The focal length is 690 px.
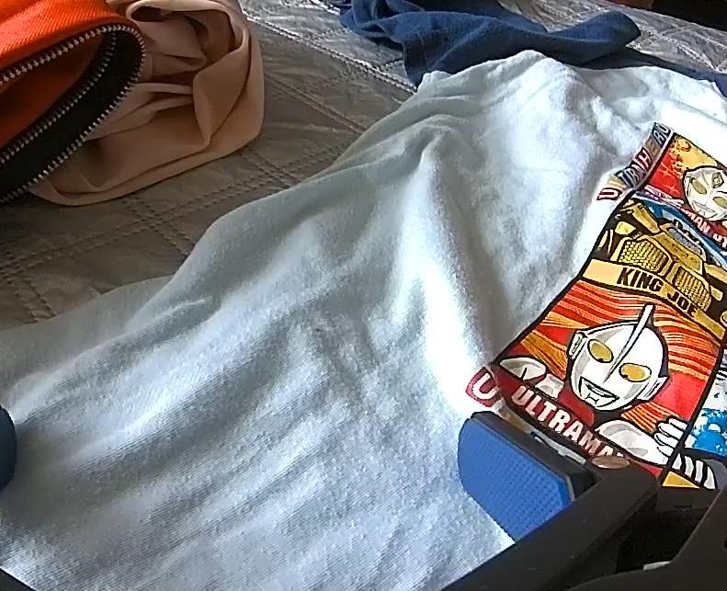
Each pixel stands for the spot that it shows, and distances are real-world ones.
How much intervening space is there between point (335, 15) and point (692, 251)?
0.804 ft

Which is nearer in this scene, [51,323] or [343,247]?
[51,323]

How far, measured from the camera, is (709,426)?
0.543ft

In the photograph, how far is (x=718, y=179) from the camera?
0.275 m

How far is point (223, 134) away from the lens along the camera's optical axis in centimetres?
24.3

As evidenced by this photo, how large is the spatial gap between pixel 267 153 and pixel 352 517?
0.503 ft

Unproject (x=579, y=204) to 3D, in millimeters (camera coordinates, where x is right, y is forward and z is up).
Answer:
(78, 236, 31)

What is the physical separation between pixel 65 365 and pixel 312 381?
0.195 feet

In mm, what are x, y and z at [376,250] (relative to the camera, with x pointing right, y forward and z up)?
(4, 201, 13)

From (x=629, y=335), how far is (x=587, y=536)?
0.122 m

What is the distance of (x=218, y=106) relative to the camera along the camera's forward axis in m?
0.241

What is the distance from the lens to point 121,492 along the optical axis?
0.133m

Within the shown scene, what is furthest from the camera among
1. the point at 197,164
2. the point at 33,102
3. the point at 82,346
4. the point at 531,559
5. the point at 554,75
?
the point at 554,75

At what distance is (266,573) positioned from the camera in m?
0.126

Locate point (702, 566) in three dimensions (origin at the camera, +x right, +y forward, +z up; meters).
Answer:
(0.042, 0.071, -0.032)

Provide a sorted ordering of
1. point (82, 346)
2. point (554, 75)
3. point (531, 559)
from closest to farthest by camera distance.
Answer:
point (531, 559) < point (82, 346) < point (554, 75)

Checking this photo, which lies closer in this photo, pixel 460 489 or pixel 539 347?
pixel 460 489

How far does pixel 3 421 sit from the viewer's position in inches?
4.94

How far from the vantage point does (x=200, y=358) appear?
0.161 metres

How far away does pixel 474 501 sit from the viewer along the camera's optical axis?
0.145 m

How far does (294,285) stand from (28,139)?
9.6 cm

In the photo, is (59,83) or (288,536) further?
(59,83)

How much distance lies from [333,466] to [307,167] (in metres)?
0.131
